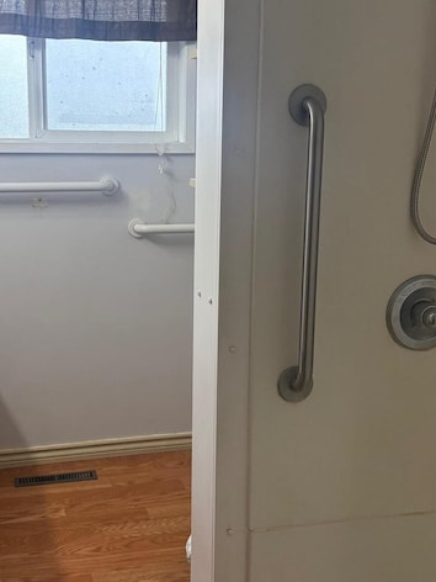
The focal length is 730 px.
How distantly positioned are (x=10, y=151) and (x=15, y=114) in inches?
6.1

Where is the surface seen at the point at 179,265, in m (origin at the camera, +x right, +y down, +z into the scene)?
(-0.16, -0.10, 3.00)

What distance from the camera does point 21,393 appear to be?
288cm

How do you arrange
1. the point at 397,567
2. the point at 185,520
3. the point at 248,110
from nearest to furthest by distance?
the point at 248,110 → the point at 397,567 → the point at 185,520

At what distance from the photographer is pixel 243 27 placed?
4.52 feet

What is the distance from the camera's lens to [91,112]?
2847 millimetres

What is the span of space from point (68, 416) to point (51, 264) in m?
0.63

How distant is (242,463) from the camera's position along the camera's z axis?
60.6 inches

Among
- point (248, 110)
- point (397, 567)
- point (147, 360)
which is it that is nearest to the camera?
point (248, 110)

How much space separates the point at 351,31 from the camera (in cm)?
143

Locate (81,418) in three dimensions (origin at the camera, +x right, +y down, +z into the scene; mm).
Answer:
(-565, 528, 2982)

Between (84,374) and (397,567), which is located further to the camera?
(84,374)

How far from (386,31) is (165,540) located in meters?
1.73

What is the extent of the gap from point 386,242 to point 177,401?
5.75 feet

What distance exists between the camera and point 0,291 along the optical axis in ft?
9.15

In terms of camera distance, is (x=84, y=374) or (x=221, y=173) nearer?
(x=221, y=173)

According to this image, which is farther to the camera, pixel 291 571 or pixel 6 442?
pixel 6 442

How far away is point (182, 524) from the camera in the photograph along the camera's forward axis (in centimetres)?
251

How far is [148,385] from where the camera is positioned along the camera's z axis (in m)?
3.05

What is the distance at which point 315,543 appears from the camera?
1618mm

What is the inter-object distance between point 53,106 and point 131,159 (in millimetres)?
362

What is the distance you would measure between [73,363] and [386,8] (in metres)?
1.95

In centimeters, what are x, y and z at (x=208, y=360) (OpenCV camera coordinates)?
(-2, 15, 156)
